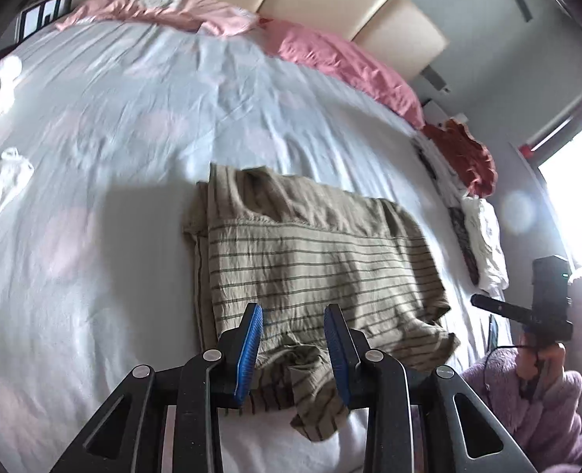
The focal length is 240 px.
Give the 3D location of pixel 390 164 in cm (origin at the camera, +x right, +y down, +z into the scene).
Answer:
(24.1, -17.6, 53.5)

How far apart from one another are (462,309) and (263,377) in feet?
1.539

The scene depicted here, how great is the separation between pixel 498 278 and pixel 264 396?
25.56 inches

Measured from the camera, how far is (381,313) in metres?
0.249

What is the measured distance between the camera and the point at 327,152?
0.411 metres

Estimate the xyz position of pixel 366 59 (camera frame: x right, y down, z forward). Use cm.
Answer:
(28.7, -68.2, 71.5)

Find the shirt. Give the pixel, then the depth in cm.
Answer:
(312, 264), 22.8 cm

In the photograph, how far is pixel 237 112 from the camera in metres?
0.352

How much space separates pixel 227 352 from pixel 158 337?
0.134 metres

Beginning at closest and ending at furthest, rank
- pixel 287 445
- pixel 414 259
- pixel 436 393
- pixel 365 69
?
pixel 436 393, pixel 287 445, pixel 414 259, pixel 365 69

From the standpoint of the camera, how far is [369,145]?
0.524 m

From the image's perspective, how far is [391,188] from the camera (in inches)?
18.67

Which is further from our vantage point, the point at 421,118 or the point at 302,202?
the point at 421,118

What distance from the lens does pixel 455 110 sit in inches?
52.39

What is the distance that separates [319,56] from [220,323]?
0.830m

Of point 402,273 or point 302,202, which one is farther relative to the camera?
point 402,273

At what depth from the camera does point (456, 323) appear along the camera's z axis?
1.265ft

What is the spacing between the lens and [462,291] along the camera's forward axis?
453 mm
